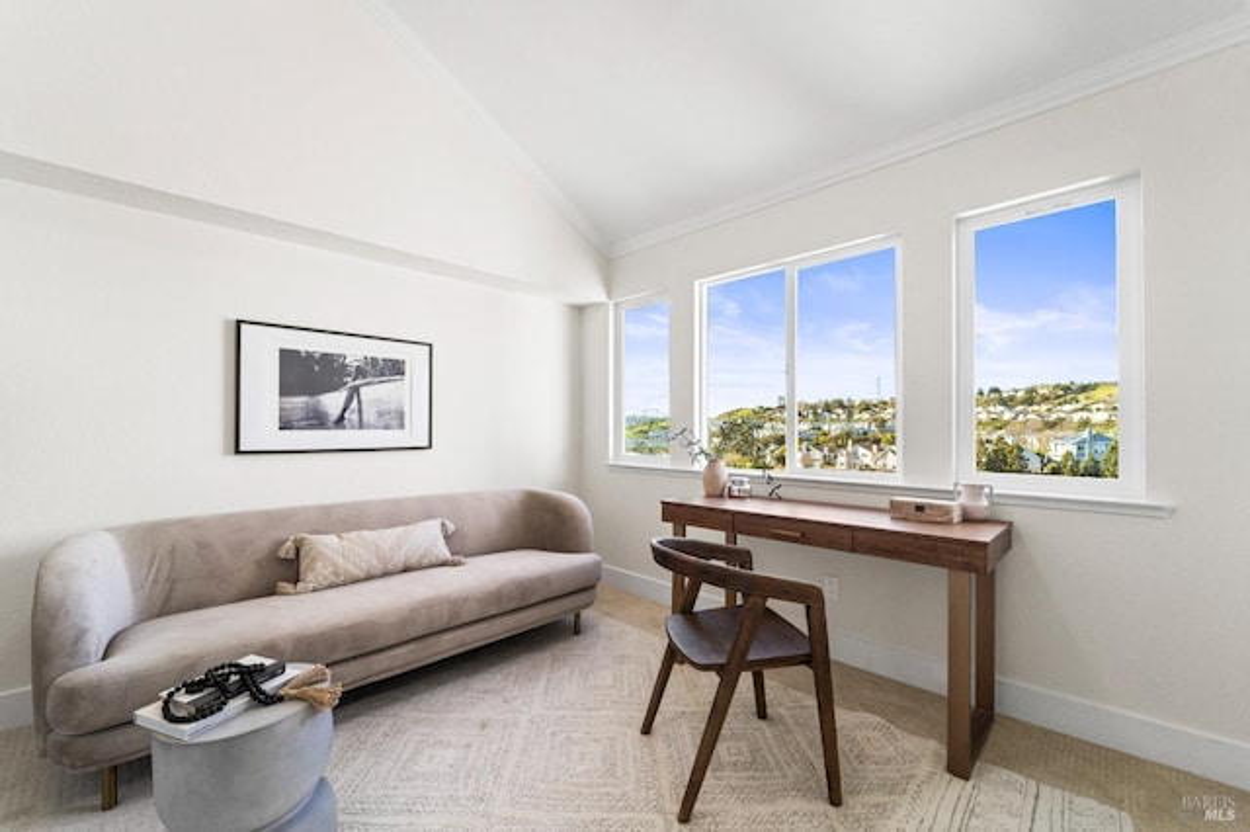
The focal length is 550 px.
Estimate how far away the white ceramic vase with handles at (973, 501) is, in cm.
236.9
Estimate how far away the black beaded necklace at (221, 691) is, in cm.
157.6
